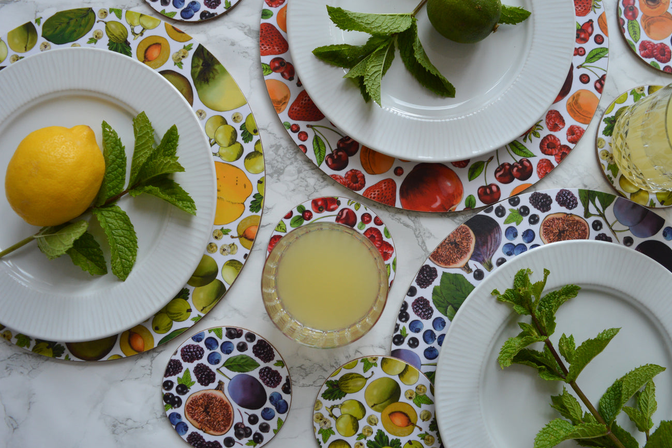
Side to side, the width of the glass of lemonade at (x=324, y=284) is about 3.8in.
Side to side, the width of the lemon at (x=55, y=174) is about 2.7in.
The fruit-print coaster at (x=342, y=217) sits 18.8in from the camera.
